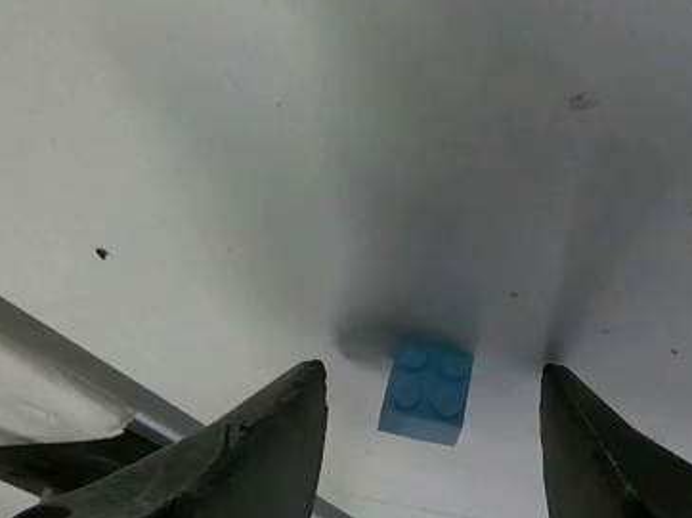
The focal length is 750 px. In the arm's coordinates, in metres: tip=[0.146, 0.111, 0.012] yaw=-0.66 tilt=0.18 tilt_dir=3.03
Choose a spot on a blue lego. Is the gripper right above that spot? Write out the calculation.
Blue lego: pixel (431, 371)
Where the gripper would land: (429, 380)
Offset right in the picture ≈ 0.000 m
Offset up in the picture ≈ 0.001 m
Picture right, in the arm's axes = (cos(yaw), sin(yaw)) = (cos(-0.66), sin(-0.66)) = (0.790, -0.613)
Picture up, in the arm's axes = (-sin(yaw), cos(yaw)) = (0.613, 0.790)
Move = offset right × picture right + offset up × picture up = 0.000 × (0.790, -0.613) + 0.001 × (0.613, 0.790) = (0.001, 0.001) m
Target = tip + move = (0.146, 0.111) + (0.001, 0.001) = (0.147, 0.112) m
Length of the move = √(0.001² + 0.001²) = 0.001 m
Lined up (within 0.02 m)? 0.001 < 0.02, so yes
